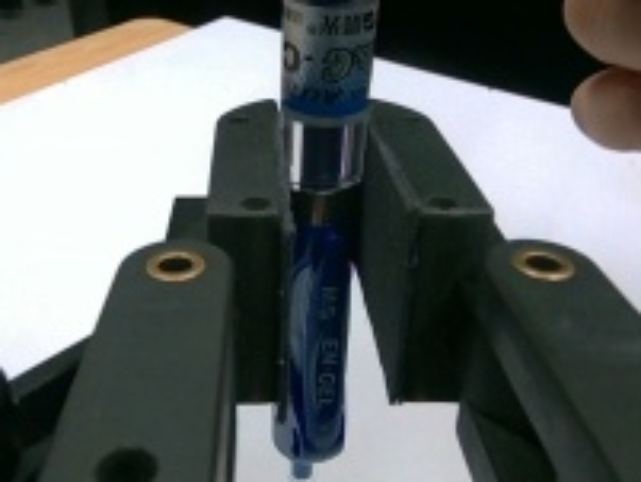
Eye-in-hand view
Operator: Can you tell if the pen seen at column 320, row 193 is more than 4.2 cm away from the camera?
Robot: yes
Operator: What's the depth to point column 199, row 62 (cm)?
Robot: 52.8 cm
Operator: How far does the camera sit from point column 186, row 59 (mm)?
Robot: 535 mm
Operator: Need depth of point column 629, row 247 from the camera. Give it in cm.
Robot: 36.4 cm
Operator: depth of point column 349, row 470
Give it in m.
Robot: 0.242 m
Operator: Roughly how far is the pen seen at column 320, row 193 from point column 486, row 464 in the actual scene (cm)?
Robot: 4.1 cm
